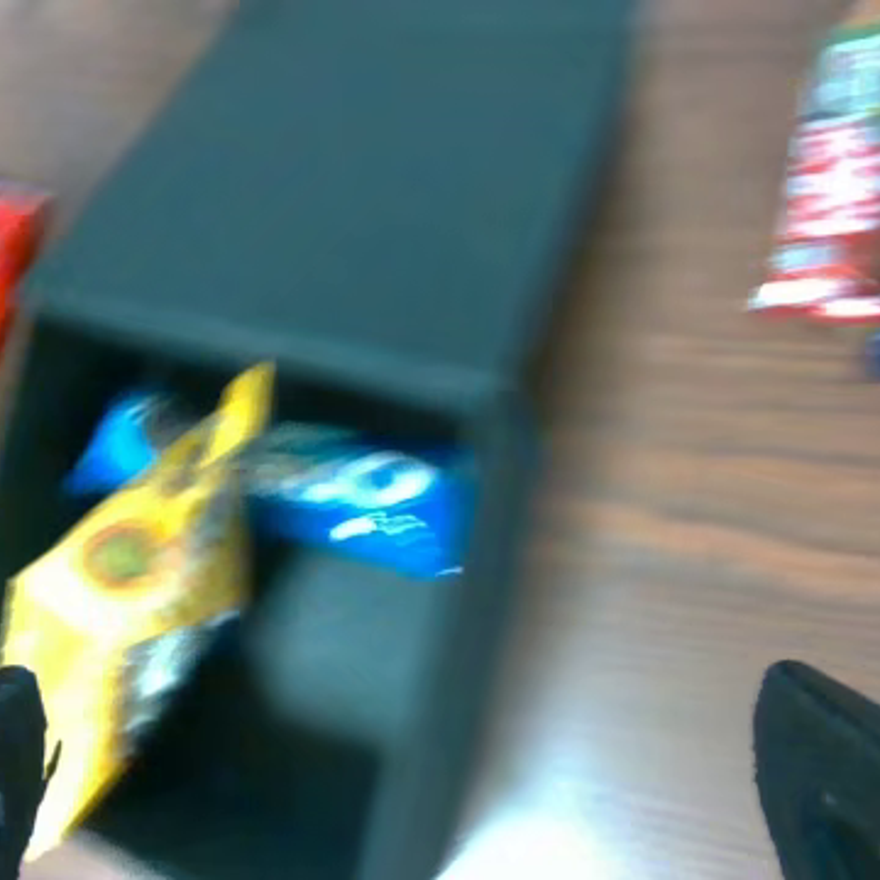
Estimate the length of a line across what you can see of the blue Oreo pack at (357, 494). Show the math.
Actual size ≈ 4.2 cm
Edges: (346, 551), (369, 441)
Size in pixels = sqrt((369 - 346)^2 + (551 - 441)^2) = 112 px
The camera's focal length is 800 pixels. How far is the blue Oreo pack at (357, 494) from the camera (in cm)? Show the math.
Distance = focal length * actual size / size in pixels = 800 * 4.2 / 112 = 30.0 cm
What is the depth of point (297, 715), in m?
0.33
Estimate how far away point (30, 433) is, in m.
0.33
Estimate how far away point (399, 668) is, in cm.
31.7
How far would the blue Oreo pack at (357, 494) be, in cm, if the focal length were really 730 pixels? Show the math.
Distance = focal length * actual size / size in pixels = 730 * 4.2 / 112 = 27.4 cm
